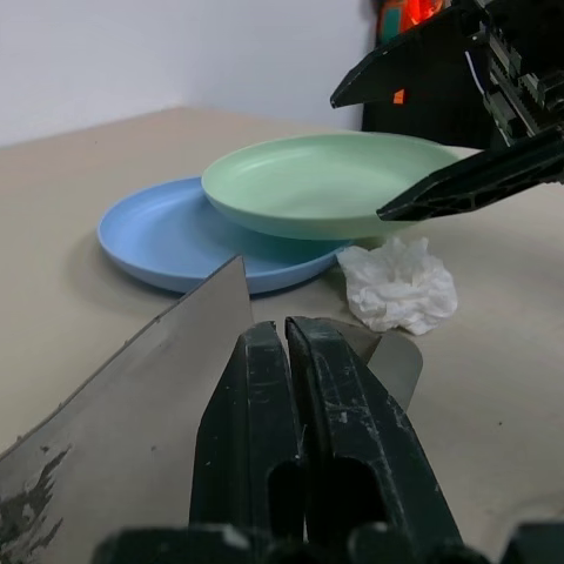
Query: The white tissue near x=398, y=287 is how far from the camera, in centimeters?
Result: 23.3 centimeters.
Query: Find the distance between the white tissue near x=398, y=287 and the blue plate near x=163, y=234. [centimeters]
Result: 17.9 centimeters.
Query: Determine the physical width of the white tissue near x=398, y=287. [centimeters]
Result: 5.3 centimeters.
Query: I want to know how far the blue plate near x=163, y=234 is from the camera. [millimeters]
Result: 344 millimeters.
